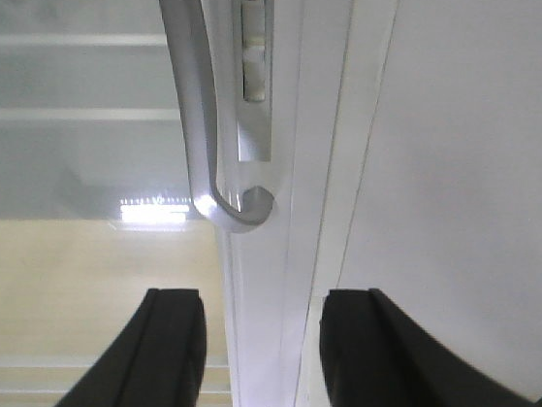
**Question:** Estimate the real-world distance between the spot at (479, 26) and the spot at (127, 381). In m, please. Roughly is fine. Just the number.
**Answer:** 0.33

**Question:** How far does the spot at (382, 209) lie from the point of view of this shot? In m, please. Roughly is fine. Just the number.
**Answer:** 0.46

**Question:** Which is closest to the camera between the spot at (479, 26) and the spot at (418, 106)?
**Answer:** spot at (479, 26)

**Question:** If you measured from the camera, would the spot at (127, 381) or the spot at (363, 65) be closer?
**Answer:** spot at (127, 381)

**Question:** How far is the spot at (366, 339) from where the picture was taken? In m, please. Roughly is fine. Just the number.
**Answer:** 0.09

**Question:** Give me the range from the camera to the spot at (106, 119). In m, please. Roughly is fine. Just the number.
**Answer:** 0.39

